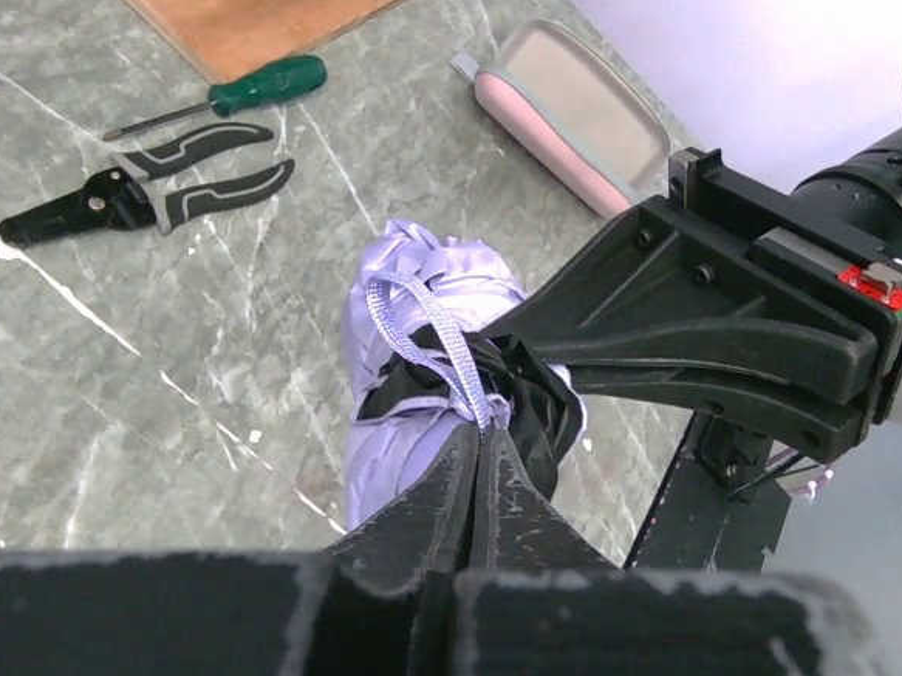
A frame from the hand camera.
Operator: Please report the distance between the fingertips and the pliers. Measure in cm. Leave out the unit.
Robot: 34.4
